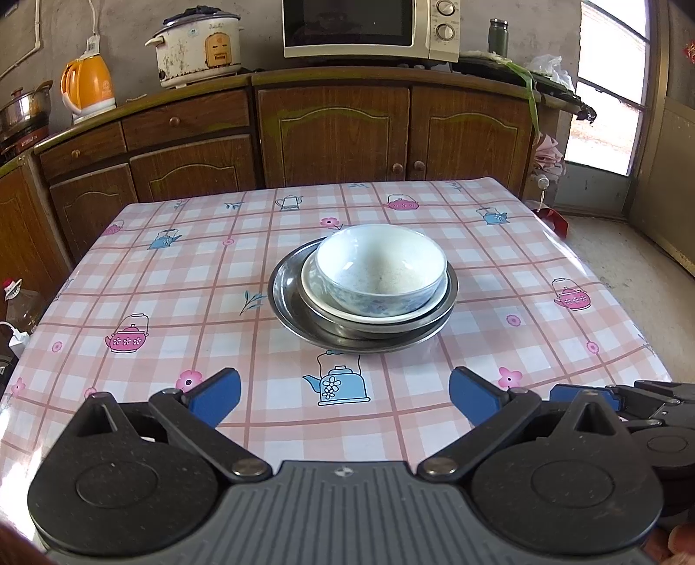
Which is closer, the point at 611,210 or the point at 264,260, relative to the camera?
the point at 264,260

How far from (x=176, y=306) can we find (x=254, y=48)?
103.2 centimetres

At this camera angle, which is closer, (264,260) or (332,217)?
(264,260)

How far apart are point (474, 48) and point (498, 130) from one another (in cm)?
55.9

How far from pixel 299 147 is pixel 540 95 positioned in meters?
0.654

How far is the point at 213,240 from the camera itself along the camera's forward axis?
481mm

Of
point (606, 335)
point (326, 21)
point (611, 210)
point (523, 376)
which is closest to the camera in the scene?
point (523, 376)

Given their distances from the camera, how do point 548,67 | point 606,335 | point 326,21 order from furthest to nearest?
point 548,67
point 326,21
point 606,335

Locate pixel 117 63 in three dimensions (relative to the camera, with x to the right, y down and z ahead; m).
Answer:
(-0.906, -0.925, 0.781)

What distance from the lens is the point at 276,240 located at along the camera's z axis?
47.6cm

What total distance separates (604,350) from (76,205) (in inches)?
49.86

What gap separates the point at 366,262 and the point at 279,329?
12.0 cm

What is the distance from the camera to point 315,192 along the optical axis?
601 millimetres

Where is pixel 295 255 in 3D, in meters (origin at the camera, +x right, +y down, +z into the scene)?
(-0.062, -0.050, 0.396)

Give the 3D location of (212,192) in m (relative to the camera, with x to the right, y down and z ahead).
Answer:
(-0.352, -0.274, 0.775)

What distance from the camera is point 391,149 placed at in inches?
28.94

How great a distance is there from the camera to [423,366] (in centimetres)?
30.3

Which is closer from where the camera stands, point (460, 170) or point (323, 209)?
point (323, 209)

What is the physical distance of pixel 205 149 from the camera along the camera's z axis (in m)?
0.699

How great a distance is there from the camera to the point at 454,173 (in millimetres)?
780

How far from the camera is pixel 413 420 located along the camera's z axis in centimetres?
25.9

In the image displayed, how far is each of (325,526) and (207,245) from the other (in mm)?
492

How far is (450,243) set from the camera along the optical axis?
471mm
